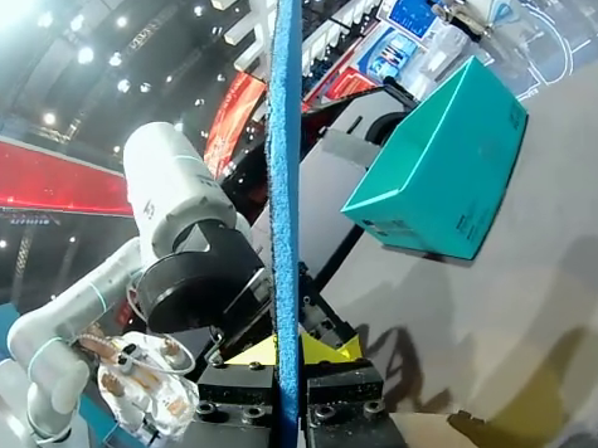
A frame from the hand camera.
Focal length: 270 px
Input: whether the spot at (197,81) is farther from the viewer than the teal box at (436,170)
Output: Yes.
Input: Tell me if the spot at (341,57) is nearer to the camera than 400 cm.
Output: No.
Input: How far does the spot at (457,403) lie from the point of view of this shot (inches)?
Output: Approximately 6.7 in.
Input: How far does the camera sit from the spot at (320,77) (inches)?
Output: Approximately 268.0 in.
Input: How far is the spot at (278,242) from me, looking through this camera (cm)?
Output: Approximately 7.5 cm.
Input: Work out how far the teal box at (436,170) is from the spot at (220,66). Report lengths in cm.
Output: Approximately 742.6 cm.
